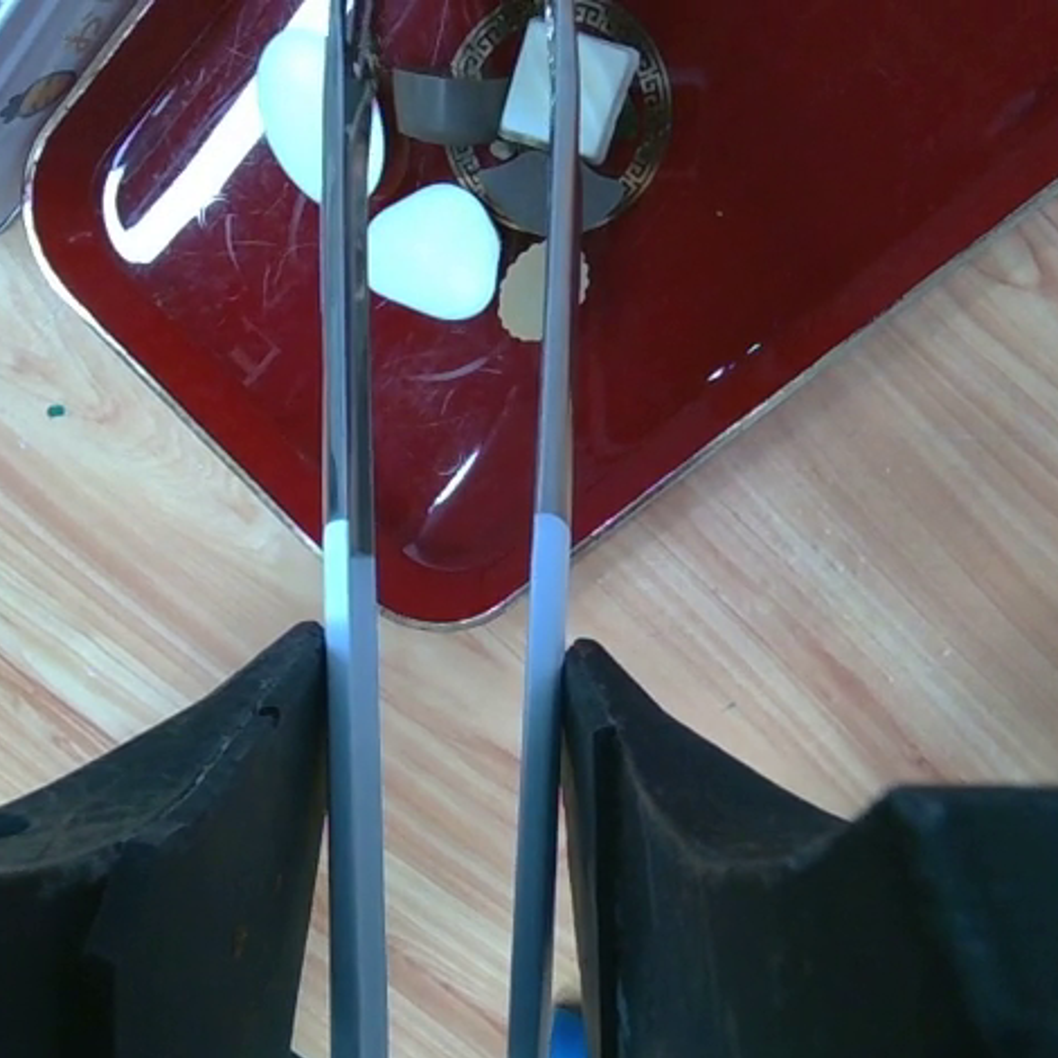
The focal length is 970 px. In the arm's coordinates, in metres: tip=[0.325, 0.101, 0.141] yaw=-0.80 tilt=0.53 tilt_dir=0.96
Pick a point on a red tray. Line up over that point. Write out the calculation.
Red tray: pixel (881, 122)
Spot straight below the gripper: (516, 440)
Error right in the image ≈ 0.086 m
Error up in the image ≈ 0.080 m
Image right, in the arm's axes = (cos(yaw), sin(yaw)) = (cos(-0.80), sin(-0.80)) = (0.697, -0.717)
Image up, in the arm's axes = (-sin(yaw), cos(yaw)) = (0.717, 0.697)
Move = error right × image right + error up × image up = 0.086 × (0.697, -0.717) + 0.080 × (0.717, 0.697) = (0.117, -0.006) m
New position = tip + move = (0.325, 0.101) + (0.117, -0.006) = (0.442, 0.095) m
Distance to move = √(0.117² + (-0.006)²) = 0.117 m
Lined up already (within 0.02 m)? 0.117 ≥ 0.02, so no
